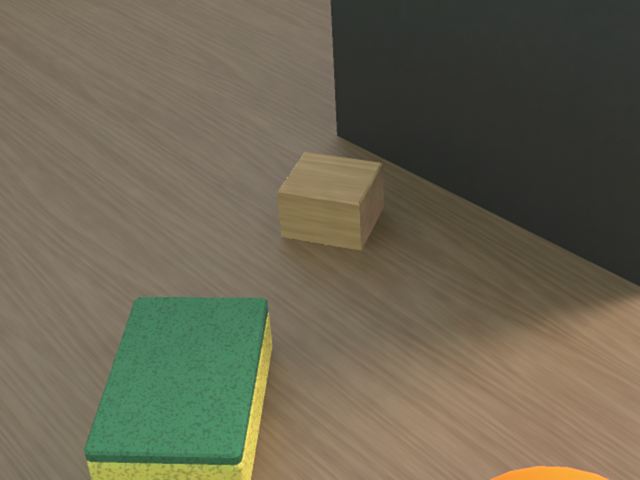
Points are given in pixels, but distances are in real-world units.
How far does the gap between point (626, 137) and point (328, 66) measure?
275 mm

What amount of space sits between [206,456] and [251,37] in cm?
41.4

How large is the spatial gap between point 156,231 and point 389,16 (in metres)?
0.165

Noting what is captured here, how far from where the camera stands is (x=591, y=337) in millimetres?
454

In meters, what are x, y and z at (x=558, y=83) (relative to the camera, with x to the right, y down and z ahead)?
(0.108, -0.071, 0.463)

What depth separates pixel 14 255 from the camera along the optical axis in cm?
52.6

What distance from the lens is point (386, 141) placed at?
1.884ft

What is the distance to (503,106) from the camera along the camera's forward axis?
0.495 metres

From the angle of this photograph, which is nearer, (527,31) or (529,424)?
(529,424)

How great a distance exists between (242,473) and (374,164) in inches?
7.87

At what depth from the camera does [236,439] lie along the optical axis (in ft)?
1.240

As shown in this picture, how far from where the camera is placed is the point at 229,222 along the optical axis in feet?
1.773

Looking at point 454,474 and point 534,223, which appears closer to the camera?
point 454,474

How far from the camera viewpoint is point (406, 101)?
54.6 cm

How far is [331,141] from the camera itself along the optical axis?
1.974ft

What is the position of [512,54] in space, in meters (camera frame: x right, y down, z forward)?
(0.090, -0.087, 0.476)

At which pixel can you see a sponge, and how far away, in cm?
[184,391], 40.0 cm
